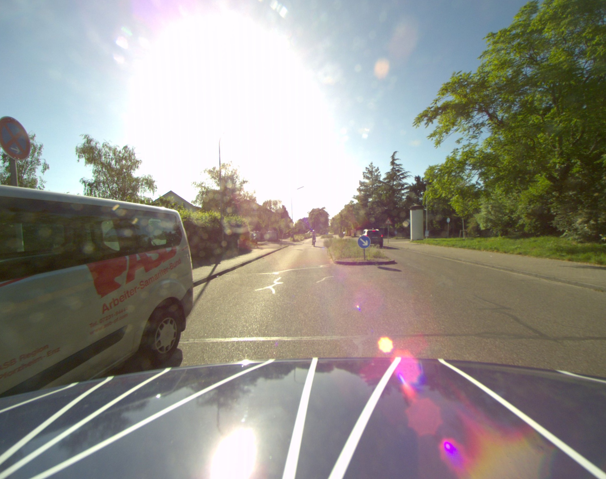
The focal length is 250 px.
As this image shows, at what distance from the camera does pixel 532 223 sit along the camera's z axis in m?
14.0

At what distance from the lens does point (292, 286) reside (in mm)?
7555

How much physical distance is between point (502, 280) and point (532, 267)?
3016 mm

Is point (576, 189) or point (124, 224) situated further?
point (576, 189)

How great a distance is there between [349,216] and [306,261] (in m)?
46.7

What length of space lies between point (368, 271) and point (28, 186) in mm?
45322

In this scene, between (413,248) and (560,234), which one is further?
(413,248)

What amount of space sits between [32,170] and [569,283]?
53.5m

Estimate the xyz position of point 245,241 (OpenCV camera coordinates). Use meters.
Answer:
(-4.94, 0.19, 21.50)

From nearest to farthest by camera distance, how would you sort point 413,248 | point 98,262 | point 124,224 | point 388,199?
point 124,224 → point 98,262 → point 413,248 → point 388,199

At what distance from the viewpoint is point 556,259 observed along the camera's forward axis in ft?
32.5

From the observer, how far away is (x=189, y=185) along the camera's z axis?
40.5 metres

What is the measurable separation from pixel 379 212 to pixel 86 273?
167 ft

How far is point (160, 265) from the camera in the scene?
3.17 meters

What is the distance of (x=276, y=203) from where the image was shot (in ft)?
141

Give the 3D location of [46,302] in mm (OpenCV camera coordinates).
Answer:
(-1879, 461, 1919)

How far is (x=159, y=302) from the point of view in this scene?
3074mm

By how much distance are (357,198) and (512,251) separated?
50.8 meters

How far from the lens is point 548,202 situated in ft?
42.0

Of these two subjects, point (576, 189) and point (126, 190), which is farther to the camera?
point (126, 190)

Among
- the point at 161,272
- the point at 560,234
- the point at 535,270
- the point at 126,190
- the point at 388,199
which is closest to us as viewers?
the point at 161,272

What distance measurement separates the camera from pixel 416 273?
9219 mm

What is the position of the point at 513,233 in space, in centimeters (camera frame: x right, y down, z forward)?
(1640, -51, 1820)
